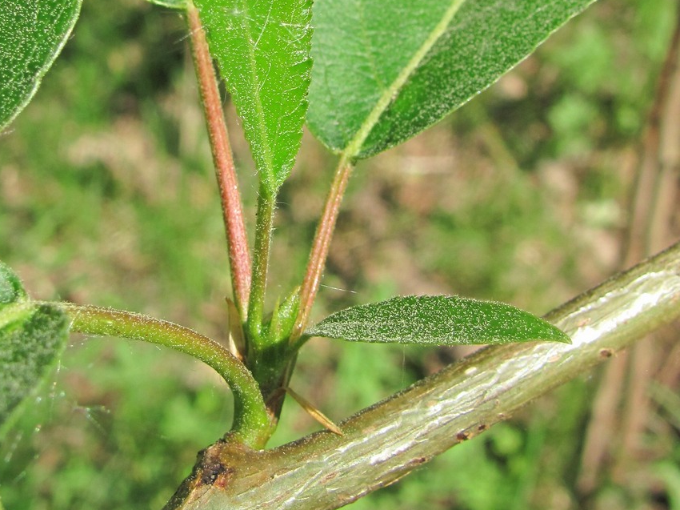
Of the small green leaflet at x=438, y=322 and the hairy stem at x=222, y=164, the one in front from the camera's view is the small green leaflet.
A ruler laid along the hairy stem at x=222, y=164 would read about 3 cm.
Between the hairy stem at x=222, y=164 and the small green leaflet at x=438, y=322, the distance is 3 cm.
